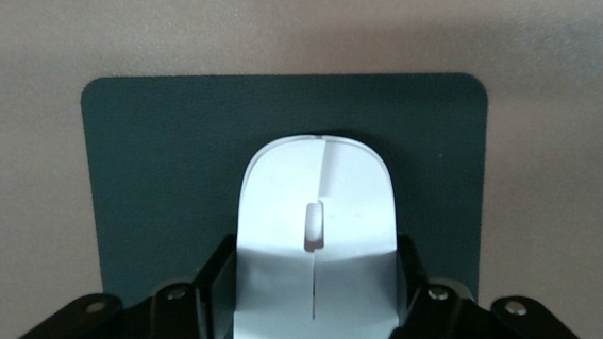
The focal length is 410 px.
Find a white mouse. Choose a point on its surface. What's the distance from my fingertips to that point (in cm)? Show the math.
Where the fingertips would meet: at (317, 269), depth ≈ 16.4 cm
White mouse: at (317, 232), depth ≈ 14.3 cm
Ahead = object depth − fingertip depth = 14.3 − 16.4 = -2.1 cm
Right of the fingertips ≈ 0.1 cm
Down from the fingertips ≈ -2.1 cm
Distance = √(ahead² + right² + down²) = √((-2.1)² + 0.1² + (-2.1)²) = 3.0 cm
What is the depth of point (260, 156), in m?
0.14
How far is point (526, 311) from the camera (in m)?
0.10
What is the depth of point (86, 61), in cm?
16.4
